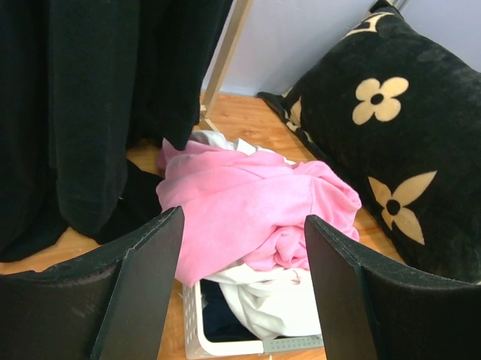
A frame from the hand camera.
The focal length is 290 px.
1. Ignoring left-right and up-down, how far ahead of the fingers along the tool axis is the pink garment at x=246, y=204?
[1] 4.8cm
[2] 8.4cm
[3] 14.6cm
[2]
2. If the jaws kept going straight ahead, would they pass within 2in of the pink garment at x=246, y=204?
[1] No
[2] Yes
[1]
